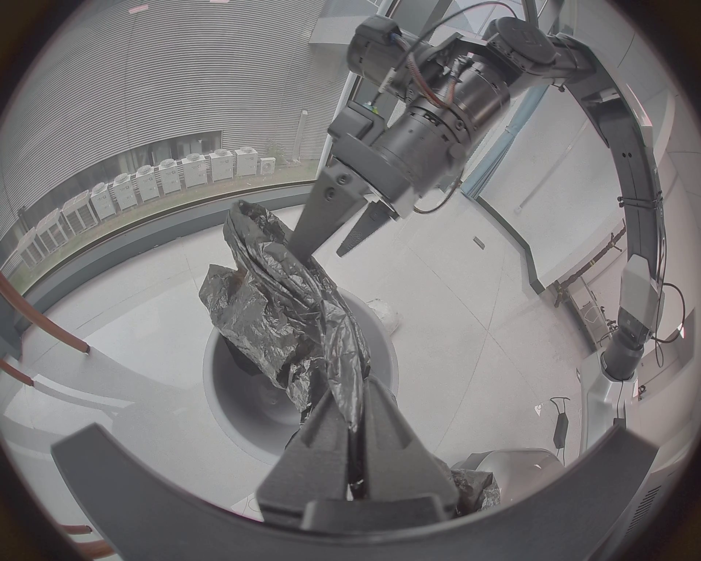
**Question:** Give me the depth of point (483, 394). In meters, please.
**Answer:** I'd estimate 0.505 meters.

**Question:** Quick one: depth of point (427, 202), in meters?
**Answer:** About 1.295 meters.

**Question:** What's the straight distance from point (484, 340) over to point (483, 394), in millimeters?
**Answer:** I get 228 millimeters.

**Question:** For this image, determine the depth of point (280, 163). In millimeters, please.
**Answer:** Close to 594 millimeters.

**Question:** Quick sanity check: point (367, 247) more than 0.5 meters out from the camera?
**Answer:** Yes

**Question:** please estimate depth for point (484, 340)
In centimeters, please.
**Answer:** 65.7 centimeters, roughly.

